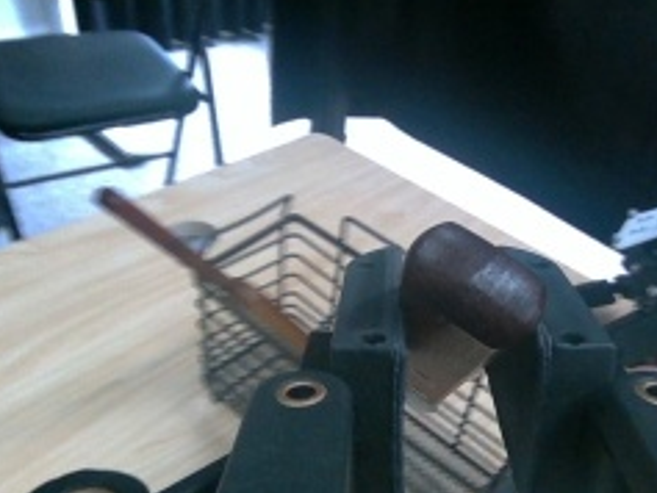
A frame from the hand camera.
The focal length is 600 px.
(1) What distance separates the spot at x=483, y=422 from the camera? Use a full sentence.
Solution: The spot at x=483, y=422 lies at roughly 0.420 metres from the camera.
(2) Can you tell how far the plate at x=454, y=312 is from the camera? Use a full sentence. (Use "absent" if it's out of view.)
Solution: absent
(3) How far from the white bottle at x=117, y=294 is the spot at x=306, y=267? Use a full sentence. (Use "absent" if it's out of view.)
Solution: absent
